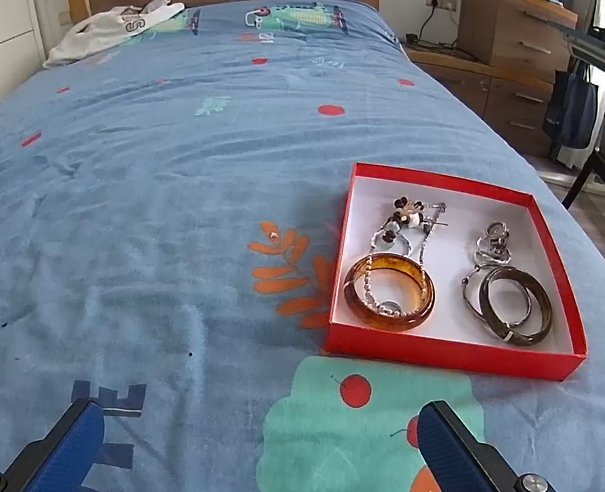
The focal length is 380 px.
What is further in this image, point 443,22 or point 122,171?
point 443,22

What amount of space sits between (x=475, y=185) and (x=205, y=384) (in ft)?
1.074

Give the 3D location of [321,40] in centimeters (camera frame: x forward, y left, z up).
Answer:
(110.8, -7.7, 67.8)

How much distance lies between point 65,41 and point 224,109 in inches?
52.23

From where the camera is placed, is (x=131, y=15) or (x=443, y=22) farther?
(x=443, y=22)

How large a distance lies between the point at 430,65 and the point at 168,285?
162.1 centimetres

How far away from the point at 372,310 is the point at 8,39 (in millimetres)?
2138

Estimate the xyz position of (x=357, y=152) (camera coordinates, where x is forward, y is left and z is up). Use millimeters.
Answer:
(475, -73, 121)

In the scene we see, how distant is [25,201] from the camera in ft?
1.313

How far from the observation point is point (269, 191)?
1.313 feet

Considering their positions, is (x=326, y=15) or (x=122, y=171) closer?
(x=122, y=171)

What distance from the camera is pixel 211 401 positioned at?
0.748 feet

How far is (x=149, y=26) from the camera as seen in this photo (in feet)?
4.100

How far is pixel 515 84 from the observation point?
1.486 m

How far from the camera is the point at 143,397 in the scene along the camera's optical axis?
8.93 inches

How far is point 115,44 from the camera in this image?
3.958 feet

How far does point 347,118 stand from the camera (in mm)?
569
